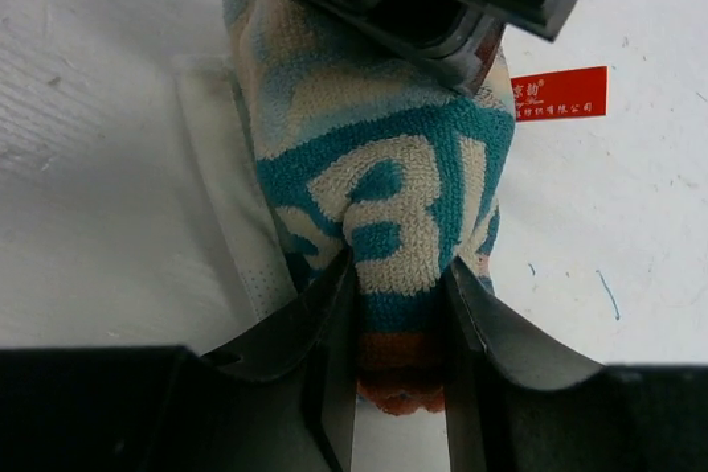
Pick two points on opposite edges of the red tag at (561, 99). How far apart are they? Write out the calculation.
Actual span: about 1.4 cm
Edges: (559, 72), (563, 116)
Span in the image = sqrt((563 - 559)^2 + (116 - 72)^2) = 44 px
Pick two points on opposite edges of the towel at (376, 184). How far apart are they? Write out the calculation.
Actual span: about 6.2 cm
Edges: (264, 199), (502, 168)
Span in the image = sqrt((502 - 264)^2 + (199 - 168)^2) = 240 px
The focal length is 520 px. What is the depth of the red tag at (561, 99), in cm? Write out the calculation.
Distance from the camera = focal length * actual span / span in the image = 520 * 1.4 / 44 = 16.5 cm
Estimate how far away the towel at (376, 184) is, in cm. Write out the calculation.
Distance from the camera = focal length * actual span / span in the image = 520 * 6.2 / 240 = 13.4 cm
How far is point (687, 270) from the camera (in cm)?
25.7
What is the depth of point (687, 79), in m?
0.29
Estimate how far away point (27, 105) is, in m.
0.14
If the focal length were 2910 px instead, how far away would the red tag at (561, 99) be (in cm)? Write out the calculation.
Distance from the camera = focal length * actual span / span in the image = 2910 * 1.4 / 44 = 92.6 cm
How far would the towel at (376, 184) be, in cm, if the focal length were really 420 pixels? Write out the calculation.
Distance from the camera = focal length * actual span / span in the image = 420 * 6.2 / 240 = 10.8 cm
